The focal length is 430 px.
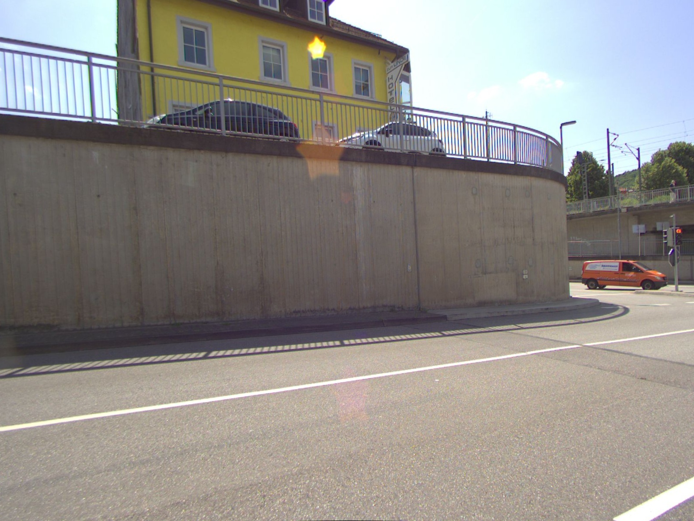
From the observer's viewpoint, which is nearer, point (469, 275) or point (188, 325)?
point (188, 325)

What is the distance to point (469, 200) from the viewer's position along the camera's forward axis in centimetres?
1311

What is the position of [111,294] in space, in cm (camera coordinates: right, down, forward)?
(-449, 61, 821)

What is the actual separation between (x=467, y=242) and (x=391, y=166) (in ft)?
11.6

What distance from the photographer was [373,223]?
1126cm

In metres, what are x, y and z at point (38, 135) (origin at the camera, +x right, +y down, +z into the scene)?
(-5.48, -2.14, 7.70)

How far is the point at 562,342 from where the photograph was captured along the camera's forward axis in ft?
25.1

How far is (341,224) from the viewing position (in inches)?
425

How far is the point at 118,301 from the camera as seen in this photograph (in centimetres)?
828

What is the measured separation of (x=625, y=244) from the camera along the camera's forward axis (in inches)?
1518

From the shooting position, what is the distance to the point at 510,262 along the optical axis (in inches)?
557

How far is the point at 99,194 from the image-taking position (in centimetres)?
817

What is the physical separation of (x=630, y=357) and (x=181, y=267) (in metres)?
8.27

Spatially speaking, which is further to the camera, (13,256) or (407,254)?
(407,254)

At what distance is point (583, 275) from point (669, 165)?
155 ft

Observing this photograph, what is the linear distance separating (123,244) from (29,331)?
81.8 inches

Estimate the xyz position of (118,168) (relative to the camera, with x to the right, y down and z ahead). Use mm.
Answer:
(-4398, -1710, 8302)

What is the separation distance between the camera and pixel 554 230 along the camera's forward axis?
637 inches

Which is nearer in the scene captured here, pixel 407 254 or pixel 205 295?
pixel 205 295

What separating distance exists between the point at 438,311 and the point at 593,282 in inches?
962

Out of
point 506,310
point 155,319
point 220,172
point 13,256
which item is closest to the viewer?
point 13,256

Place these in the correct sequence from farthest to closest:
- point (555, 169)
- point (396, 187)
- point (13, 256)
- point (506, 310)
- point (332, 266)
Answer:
1. point (555, 169)
2. point (506, 310)
3. point (396, 187)
4. point (332, 266)
5. point (13, 256)

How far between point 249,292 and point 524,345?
18.9 feet
